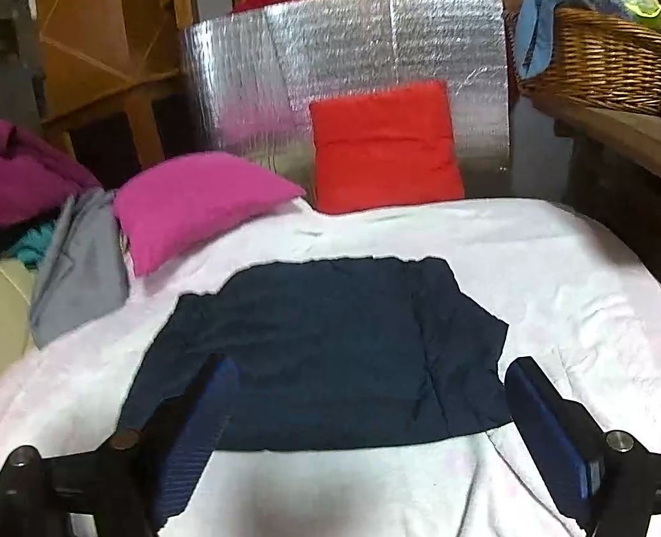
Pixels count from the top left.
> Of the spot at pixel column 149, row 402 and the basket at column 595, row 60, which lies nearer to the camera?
The spot at pixel column 149, row 402.
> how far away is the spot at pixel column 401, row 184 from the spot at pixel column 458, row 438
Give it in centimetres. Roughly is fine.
73 cm.
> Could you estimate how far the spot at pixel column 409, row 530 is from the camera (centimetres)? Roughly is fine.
32 cm.
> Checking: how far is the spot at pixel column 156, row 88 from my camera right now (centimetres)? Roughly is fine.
103 cm.
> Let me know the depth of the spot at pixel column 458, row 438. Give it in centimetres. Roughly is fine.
39 cm.
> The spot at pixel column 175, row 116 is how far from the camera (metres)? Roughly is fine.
1.15 m.
